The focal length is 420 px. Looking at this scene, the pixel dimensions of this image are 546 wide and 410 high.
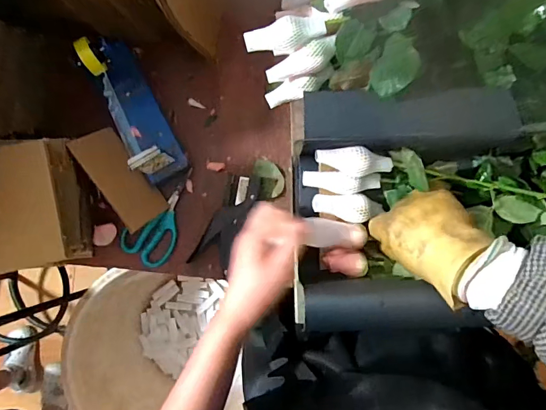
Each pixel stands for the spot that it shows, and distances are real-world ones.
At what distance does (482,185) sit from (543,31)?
16.2 centimetres

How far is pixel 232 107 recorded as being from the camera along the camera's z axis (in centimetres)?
62.7

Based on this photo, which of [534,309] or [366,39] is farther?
[366,39]

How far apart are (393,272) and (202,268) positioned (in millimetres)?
274

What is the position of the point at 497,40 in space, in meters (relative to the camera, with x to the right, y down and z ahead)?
(0.231, -0.170, 0.437)

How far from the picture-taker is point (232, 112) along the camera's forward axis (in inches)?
24.57

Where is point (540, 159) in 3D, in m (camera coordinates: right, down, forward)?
(0.300, -0.052, 0.477)

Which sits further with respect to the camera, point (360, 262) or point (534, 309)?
point (360, 262)

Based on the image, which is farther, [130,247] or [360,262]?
[130,247]

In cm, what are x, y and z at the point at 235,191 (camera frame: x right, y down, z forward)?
(-5.4, -1.9, 59.1)

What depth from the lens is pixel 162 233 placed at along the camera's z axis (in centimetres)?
60.1

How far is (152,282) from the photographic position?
1.41 meters

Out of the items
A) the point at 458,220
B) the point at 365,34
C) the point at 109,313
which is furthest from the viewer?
the point at 109,313

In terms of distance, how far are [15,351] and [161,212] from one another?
1121mm

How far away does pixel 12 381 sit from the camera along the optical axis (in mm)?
1342

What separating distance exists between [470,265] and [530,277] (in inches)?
1.80

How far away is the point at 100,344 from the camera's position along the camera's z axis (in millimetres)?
1183

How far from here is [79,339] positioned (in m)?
1.08

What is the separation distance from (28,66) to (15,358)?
1177 millimetres

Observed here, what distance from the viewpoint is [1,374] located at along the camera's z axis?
4.343 ft

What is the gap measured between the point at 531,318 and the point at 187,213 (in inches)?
17.07

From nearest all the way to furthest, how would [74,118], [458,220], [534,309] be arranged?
[534,309] → [458,220] → [74,118]

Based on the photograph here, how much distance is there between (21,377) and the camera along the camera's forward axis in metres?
1.37
